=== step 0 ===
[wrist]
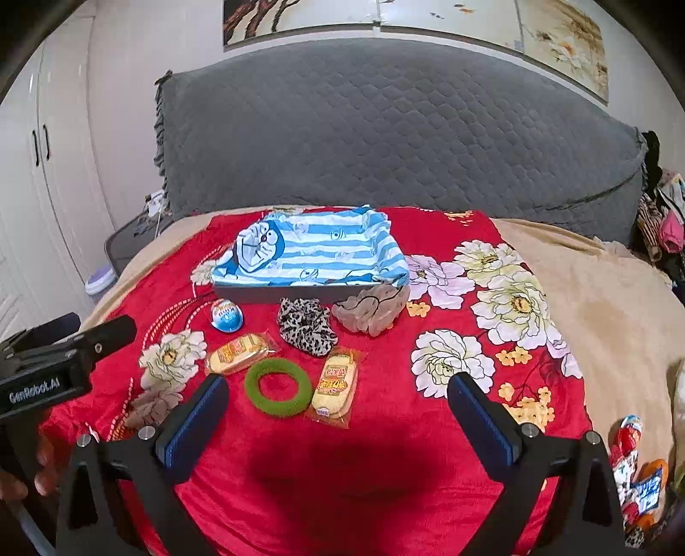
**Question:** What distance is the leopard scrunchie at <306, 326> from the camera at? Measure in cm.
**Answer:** about 34.5 cm

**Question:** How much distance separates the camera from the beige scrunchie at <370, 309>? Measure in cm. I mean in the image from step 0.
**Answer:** about 33.5 cm

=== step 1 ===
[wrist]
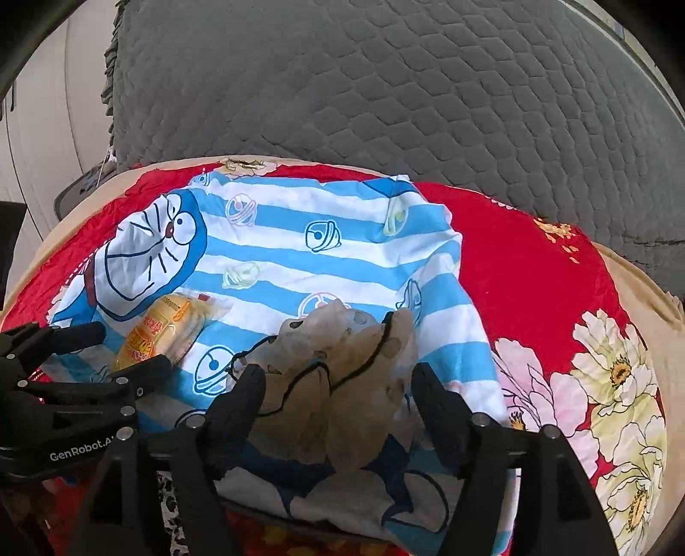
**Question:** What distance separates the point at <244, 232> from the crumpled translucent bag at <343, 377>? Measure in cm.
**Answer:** about 19.6 cm

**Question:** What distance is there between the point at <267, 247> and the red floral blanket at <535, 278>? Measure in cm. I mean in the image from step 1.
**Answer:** about 26.9 cm

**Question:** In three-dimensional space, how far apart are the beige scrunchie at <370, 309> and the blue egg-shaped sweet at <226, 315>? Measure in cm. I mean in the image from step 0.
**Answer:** about 21.6 cm

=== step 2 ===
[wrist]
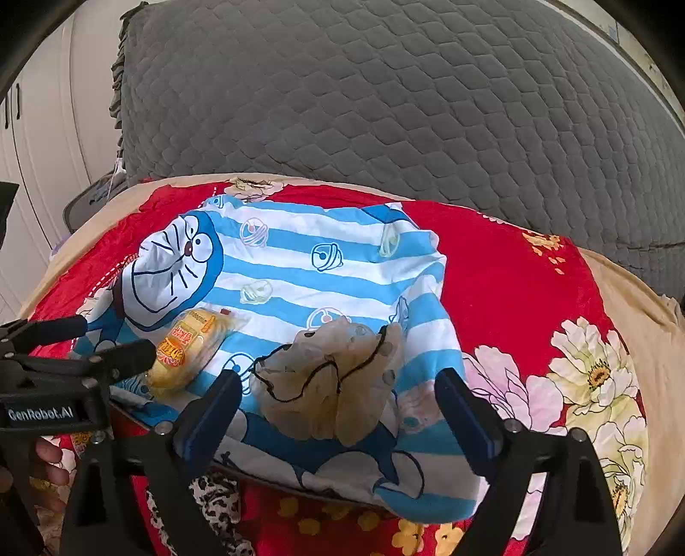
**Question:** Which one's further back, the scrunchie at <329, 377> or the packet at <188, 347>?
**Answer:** the packet

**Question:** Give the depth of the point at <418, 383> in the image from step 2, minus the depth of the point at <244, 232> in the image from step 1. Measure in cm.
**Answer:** -8.7 cm

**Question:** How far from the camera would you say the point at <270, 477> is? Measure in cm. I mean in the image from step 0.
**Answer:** about 20.7 cm

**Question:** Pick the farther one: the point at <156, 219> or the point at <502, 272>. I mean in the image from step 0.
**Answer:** the point at <156, 219>

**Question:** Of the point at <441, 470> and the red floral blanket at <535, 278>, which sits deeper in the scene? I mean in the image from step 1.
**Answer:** the red floral blanket at <535, 278>

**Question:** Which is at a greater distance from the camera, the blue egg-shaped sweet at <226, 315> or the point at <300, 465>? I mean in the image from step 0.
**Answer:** the blue egg-shaped sweet at <226, 315>

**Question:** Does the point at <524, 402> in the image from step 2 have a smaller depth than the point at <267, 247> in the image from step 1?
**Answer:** yep

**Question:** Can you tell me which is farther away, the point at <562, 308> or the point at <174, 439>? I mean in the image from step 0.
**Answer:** the point at <562, 308>

